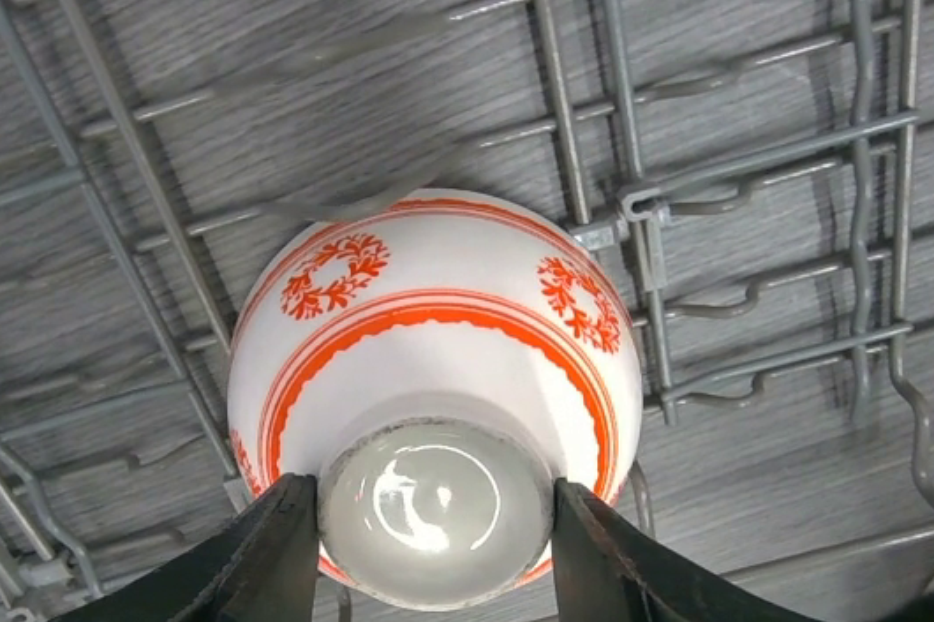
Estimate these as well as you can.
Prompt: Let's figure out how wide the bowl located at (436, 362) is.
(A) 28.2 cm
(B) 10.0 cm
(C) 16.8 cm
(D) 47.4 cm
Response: B

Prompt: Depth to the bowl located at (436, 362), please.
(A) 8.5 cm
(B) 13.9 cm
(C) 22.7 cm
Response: B

